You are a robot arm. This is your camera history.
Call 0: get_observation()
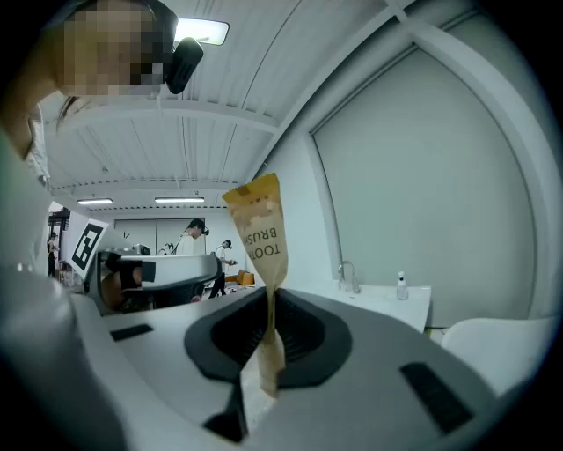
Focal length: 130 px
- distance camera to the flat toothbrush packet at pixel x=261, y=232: 0.10 meters
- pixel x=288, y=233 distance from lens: 1.66 meters
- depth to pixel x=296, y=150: 1.48 meters
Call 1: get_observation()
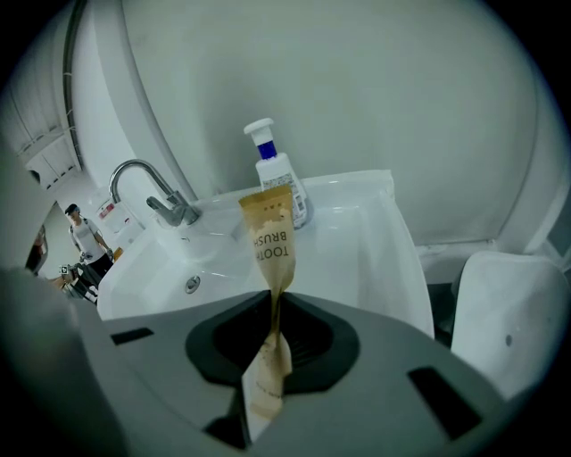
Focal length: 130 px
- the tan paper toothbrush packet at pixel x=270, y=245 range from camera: 0.10 meters
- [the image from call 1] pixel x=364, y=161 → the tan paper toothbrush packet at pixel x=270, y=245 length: 0.35 meters
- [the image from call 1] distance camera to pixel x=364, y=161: 0.30 meters
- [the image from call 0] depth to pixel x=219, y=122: 1.39 meters
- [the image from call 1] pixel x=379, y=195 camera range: 0.18 meters
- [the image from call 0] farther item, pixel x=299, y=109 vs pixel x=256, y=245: pixel x=299, y=109
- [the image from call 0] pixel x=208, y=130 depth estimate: 1.46 meters
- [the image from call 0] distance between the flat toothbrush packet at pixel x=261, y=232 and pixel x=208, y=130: 2.07 meters
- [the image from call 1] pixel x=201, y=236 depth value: 0.33 meters
